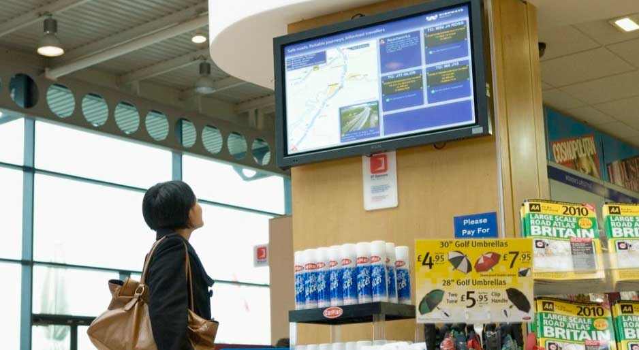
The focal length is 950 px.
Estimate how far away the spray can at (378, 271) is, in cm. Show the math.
Endpoints: (377, 240), (379, 301)
Real span ≈ 23.9 cm
Span in pixels = √((379 - 377)² + (301 - 240)²) = 61 px
Depth = focal length · real span / span in pixels = 950 · 23.9 / 61 = 372.2 cm
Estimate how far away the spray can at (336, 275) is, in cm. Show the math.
Endpoints: (333, 245), (336, 305)
Real span ≈ 24.1 cm
Span in pixels = √((336 - 333)² + (305 - 245)²) = 60 px
Depth = focal length · real span / span in pixels = 950 · 24.1 / 60 = 381.6 cm
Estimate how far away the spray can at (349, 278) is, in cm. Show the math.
Endpoints: (347, 243), (350, 304)
Real span ≈ 24.2 cm
Span in pixels = √((350 - 347)² + (304 - 243)²) = 61 px
Depth = focal length · real span / span in pixels = 950 · 24.2 / 61 = 376.9 cm
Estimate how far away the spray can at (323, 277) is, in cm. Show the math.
Endpoints: (322, 247), (324, 307)
Real span ≈ 24.2 cm
Span in pixels = √((324 - 322)² + (307 - 247)²) = 60 px
Depth = focal length · real span / span in pixels = 950 · 24.2 / 60 = 383.2 cm
